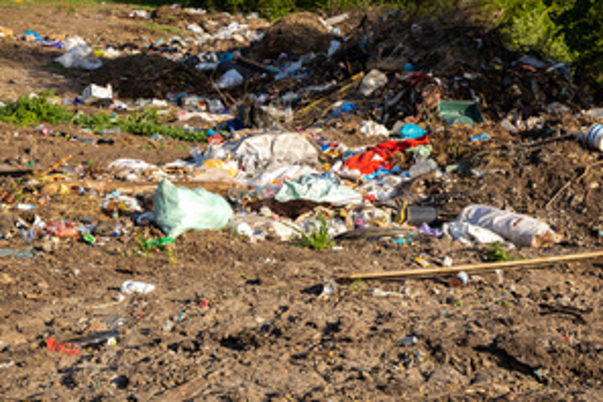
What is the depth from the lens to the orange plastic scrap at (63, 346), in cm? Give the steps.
Edges: (45, 340), (79, 351)
Physical span across the view ≈ 18.1 cm
Span in pixels = √((79 - 45)² + (351 - 340)²) = 36 px
Focal length ≈ 740 px
Depth = focal length × physical span / span in pixels = 740 × 18.1 / 36 = 372.1 cm
